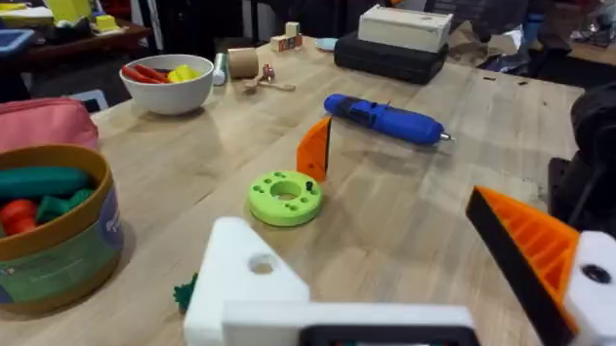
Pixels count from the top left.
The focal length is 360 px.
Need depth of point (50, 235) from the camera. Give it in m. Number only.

0.26

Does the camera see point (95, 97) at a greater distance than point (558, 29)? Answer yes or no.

no

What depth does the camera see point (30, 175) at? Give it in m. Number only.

0.33

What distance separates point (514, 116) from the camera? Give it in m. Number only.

0.66

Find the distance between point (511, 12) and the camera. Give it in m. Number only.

1.51

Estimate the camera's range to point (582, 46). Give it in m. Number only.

1.51

